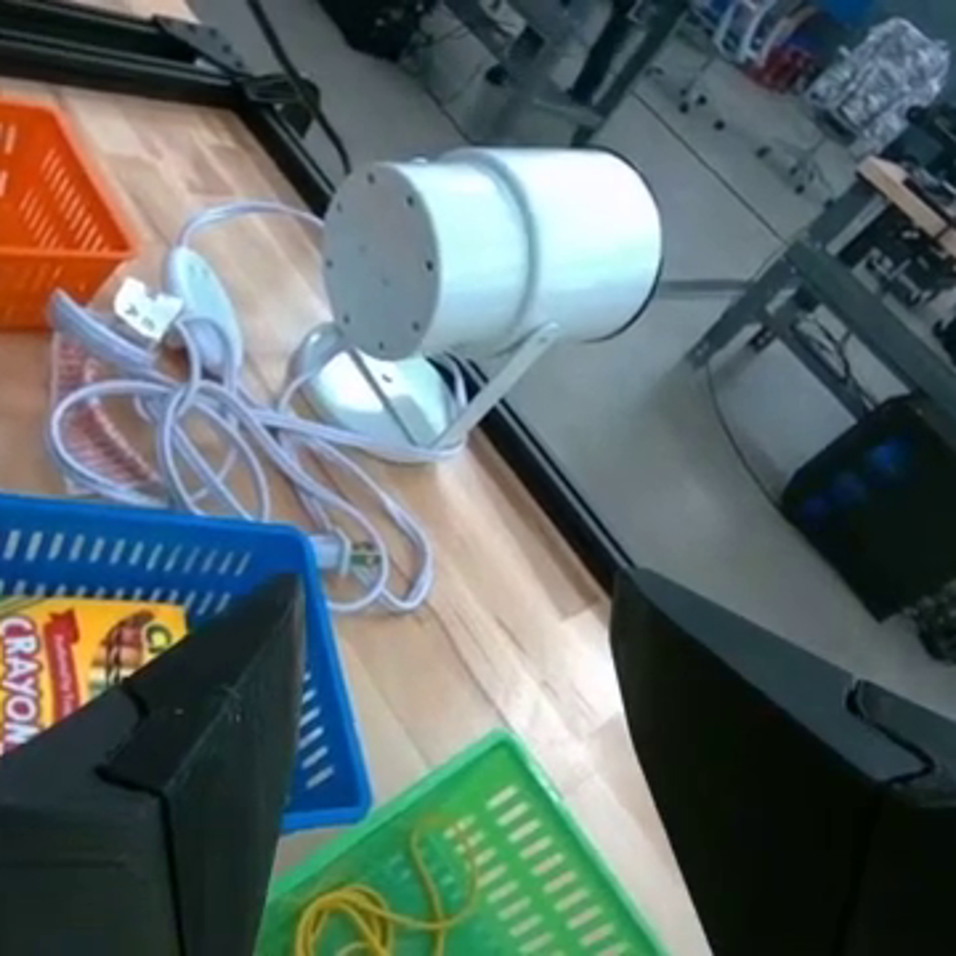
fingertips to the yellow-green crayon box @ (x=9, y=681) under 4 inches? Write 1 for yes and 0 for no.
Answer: 0
